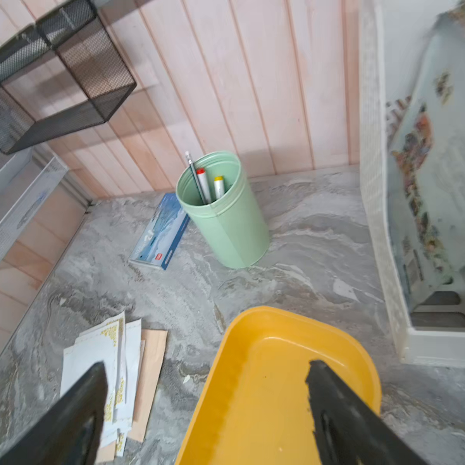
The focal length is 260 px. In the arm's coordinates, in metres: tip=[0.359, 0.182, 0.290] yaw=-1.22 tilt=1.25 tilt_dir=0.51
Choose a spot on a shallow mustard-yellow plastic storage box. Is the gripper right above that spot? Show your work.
Shallow mustard-yellow plastic storage box: pixel (252, 420)
Going straight down, the gripper lands at: (320, 451)
Error right in the picture ≈ -0.070 m
Error up in the picture ≈ 0.028 m
Picture right, in the arm's axes = (cos(yaw), sin(yaw)) = (cos(-1.22), sin(-1.22)) = (0.344, -0.939)
Picture up, in the arm's axes = (-sin(yaw), cos(yaw)) = (0.939, 0.344)
Move = error right * picture right + error up * picture up = -0.070 * (0.344, -0.939) + 0.028 * (0.939, 0.344) = (0.002, 0.075) m
Target = tip + move = (0.359, 0.182) + (0.002, 0.075) = (0.361, 0.257) m
Distance to move = sqrt(0.002^2 + 0.075^2) = 0.075 m
Lined up (within 0.02 m)? 0.075 >= 0.02, so no
